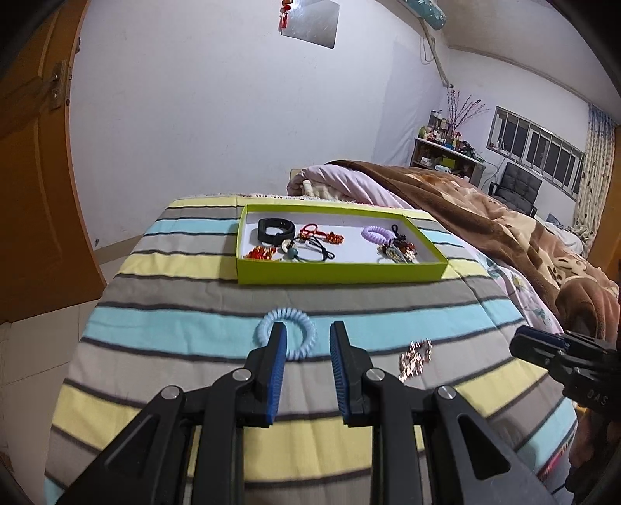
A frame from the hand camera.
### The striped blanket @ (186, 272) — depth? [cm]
25.4 centimeters

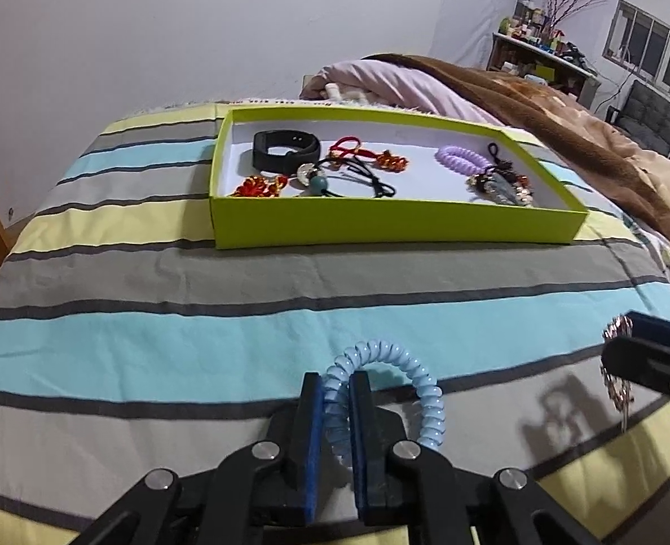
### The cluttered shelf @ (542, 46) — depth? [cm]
164.7 centimeters

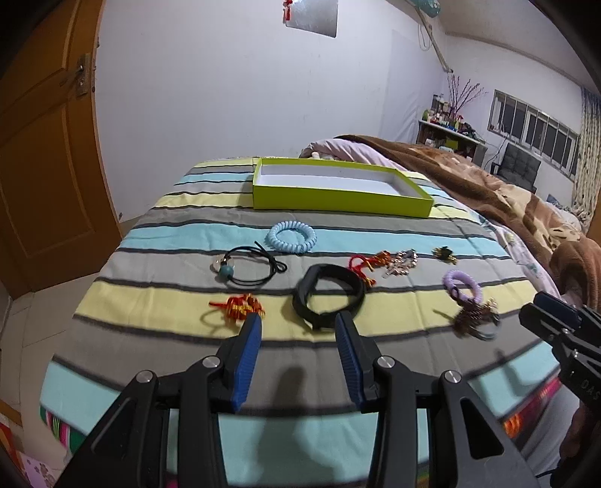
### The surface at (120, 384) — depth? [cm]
10.6 centimeters

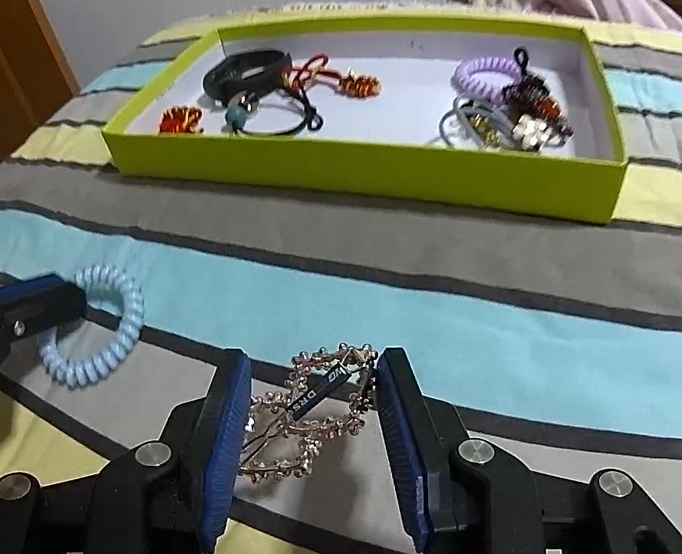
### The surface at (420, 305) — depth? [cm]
17.8 centimeters

